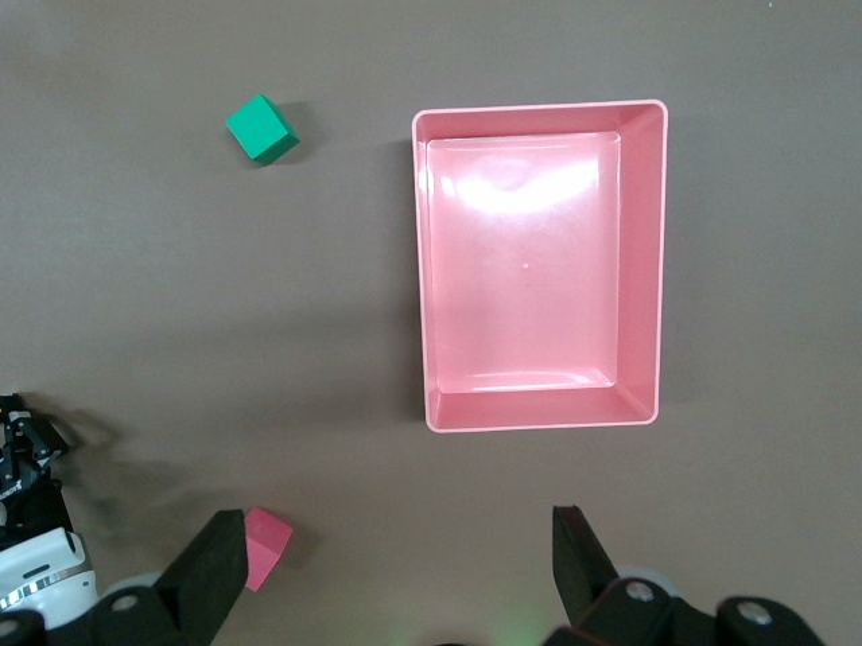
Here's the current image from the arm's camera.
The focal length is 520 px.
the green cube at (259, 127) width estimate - 5.2cm
